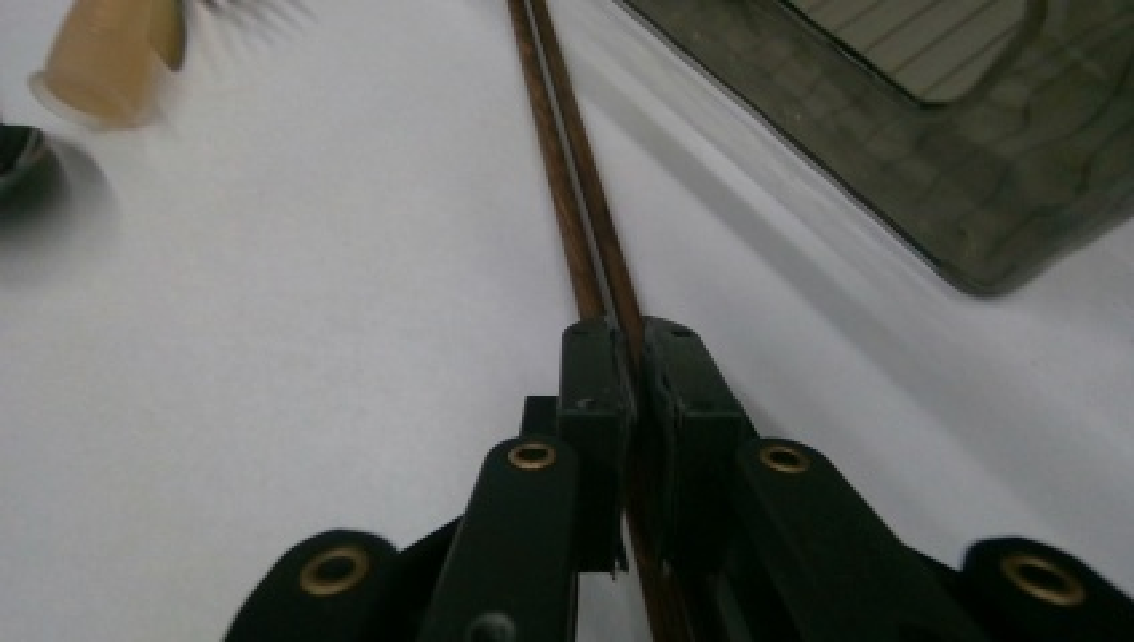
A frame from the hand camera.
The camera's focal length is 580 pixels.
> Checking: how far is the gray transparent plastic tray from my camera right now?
The gray transparent plastic tray sits about 10.9 cm away.
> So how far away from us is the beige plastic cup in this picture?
15.0 cm, roughly.
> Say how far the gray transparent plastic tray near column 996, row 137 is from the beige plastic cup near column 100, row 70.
About 20.9 cm apart.
